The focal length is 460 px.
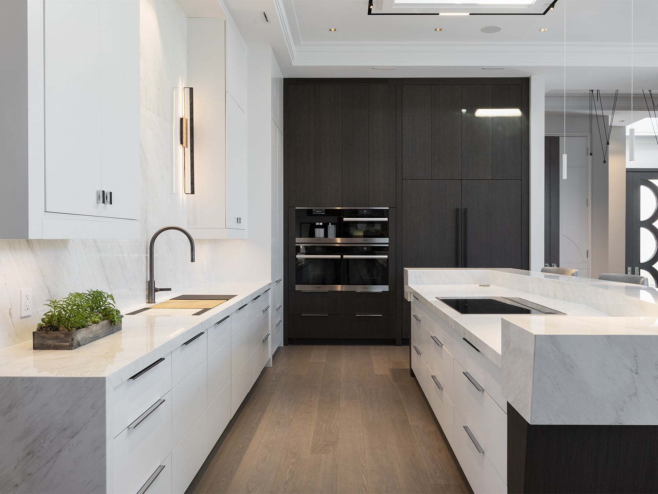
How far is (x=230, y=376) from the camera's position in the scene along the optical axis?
2697 millimetres

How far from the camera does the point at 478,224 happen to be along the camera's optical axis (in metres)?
5.02

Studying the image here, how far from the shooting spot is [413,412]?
3060 millimetres

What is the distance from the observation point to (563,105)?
601 cm

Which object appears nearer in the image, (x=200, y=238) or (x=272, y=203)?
(x=200, y=238)

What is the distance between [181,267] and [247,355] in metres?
0.81

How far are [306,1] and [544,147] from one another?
3214 millimetres

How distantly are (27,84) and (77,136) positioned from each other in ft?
0.85

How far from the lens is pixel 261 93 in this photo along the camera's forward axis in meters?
4.27

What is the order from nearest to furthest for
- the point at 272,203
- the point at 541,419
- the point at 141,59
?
the point at 541,419
the point at 141,59
the point at 272,203

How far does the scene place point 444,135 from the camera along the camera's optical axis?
5013mm

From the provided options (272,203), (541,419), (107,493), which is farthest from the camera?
(272,203)

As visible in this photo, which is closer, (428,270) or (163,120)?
(163,120)

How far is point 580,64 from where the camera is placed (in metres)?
4.63

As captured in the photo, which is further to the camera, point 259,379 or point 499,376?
point 259,379

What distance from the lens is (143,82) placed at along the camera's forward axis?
8.99ft

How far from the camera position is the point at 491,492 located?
1.60m

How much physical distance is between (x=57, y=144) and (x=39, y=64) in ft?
0.76

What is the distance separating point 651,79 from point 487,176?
2075 mm

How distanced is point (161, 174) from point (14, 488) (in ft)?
6.80

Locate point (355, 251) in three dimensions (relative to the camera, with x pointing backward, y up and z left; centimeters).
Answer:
(-505, -5, -29)

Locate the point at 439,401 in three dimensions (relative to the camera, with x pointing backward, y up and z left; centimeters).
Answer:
(-257, -87, -62)

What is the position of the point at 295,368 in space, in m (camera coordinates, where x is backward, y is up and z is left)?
(-4.16, -1.09, 0.30)
